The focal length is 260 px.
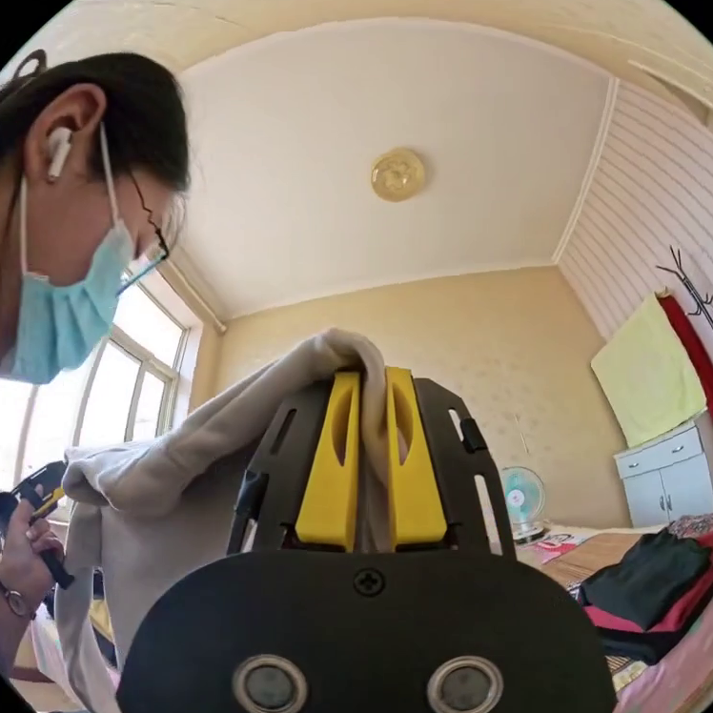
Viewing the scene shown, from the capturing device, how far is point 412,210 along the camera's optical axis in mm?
2356

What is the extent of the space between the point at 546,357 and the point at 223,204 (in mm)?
3534

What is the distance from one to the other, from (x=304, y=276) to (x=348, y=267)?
0.529 metres

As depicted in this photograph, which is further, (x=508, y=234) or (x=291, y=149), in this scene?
(x=508, y=234)

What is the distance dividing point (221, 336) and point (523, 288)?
3.852 metres

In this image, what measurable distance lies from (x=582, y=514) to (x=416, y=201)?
326.8 cm

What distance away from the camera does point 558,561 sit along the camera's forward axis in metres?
0.860

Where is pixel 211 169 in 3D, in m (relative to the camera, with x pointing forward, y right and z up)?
(1.837, -1.285, 1.673)

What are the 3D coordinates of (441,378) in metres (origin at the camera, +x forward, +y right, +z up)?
(2.378, 0.791, -0.200)

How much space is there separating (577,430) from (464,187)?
99.11 inches

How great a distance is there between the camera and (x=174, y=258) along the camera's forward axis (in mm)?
2426

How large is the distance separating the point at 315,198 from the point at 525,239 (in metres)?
2.337

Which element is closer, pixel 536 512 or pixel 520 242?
pixel 536 512

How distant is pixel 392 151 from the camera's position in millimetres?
1836

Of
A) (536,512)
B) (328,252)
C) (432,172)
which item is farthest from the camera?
(328,252)

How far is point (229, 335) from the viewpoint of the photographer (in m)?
3.275

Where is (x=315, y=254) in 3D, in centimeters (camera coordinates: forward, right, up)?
(279.7, -44.4, 111.3)

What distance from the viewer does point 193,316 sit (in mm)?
2827

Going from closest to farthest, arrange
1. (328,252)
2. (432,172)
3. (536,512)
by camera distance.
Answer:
(536,512)
(432,172)
(328,252)

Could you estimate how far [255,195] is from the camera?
214.2 centimetres

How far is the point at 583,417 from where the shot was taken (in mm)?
1955

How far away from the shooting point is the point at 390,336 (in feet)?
9.131

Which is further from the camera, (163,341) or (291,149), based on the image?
(163,341)
